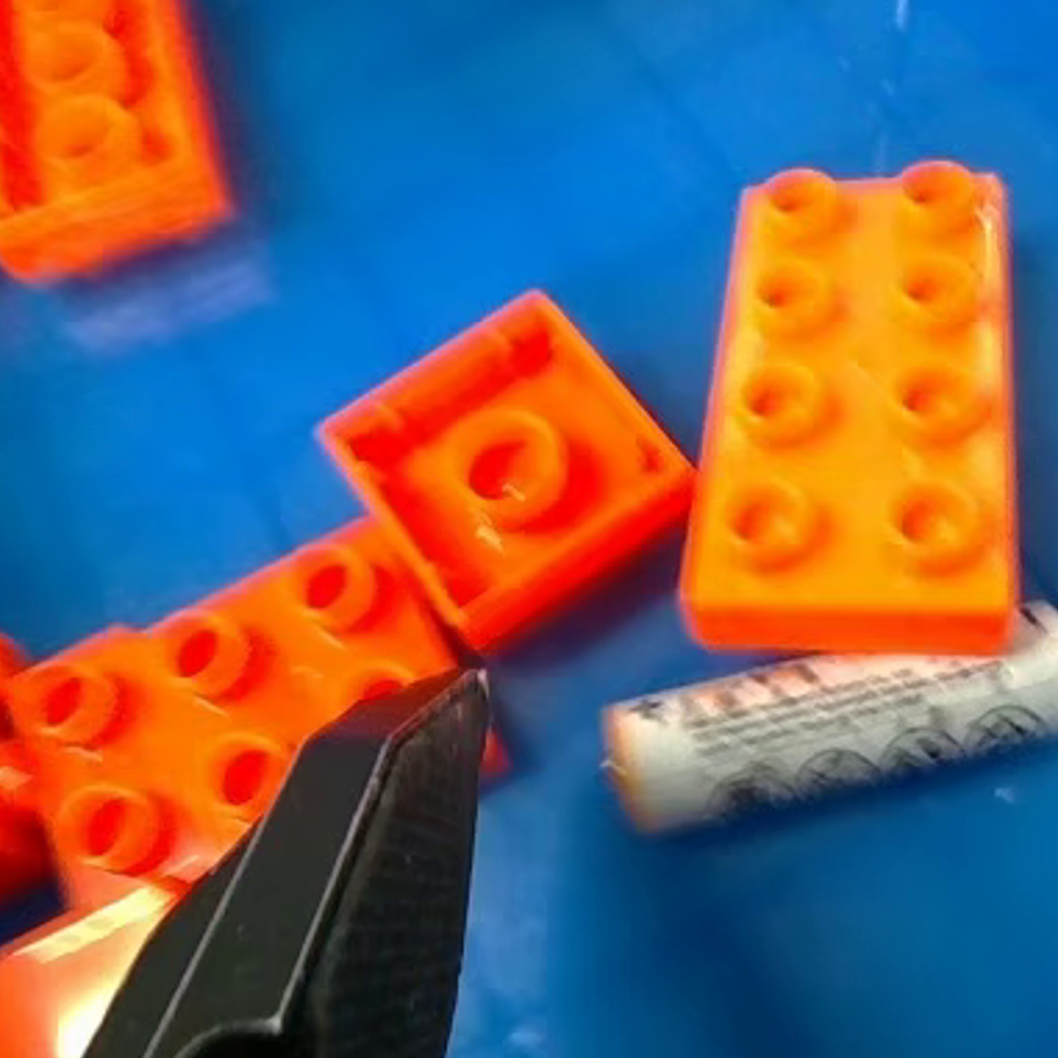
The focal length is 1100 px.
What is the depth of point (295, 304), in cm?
15.1
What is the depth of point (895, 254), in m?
0.126
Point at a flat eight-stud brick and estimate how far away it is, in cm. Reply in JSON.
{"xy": [856, 401], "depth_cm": 11.8}
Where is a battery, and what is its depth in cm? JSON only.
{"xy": [845, 717], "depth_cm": 10.9}
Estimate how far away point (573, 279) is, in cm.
14.6
